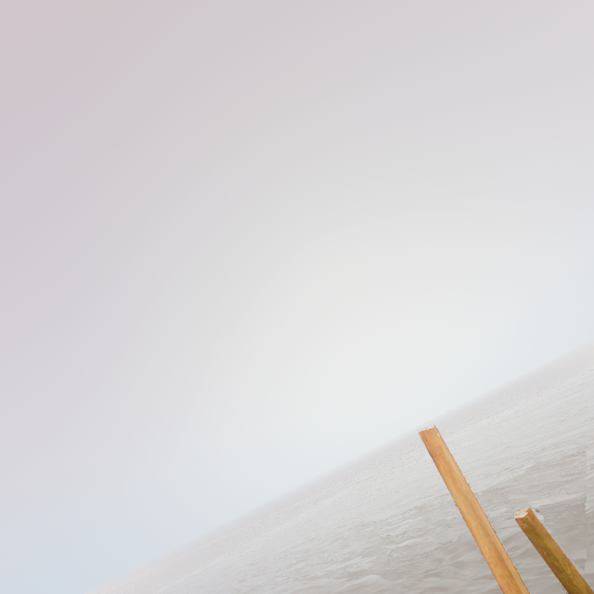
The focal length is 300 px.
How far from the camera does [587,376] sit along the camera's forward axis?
65.4m

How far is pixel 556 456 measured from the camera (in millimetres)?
23438

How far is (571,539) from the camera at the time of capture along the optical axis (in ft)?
40.4

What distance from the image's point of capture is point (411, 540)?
20.9 meters

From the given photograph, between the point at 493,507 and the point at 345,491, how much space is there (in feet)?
224

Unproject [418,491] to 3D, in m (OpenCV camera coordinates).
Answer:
(14.40, 23.12, 35.31)

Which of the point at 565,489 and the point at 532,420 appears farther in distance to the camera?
the point at 532,420

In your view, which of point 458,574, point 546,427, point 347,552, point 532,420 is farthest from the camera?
point 532,420

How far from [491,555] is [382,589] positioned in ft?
51.8

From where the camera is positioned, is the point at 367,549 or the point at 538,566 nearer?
the point at 538,566

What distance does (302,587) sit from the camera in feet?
73.4

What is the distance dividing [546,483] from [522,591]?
67.3 feet

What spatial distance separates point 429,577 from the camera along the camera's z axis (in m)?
14.9

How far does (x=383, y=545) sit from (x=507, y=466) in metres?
13.9

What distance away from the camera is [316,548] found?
32.4 metres

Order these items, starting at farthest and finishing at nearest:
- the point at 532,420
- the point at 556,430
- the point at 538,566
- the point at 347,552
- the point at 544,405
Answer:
the point at 544,405
the point at 532,420
the point at 556,430
the point at 347,552
the point at 538,566

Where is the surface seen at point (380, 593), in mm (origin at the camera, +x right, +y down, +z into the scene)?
(4434, 15655, 15680)

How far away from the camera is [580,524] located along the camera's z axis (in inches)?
512

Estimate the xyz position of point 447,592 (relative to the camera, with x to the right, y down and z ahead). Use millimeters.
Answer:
(6550, 12838, 12898)

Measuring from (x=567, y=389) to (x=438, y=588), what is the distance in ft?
221

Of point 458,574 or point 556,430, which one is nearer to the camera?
point 458,574

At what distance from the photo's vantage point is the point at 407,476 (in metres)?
50.4

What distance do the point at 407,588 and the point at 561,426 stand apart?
28.7 metres
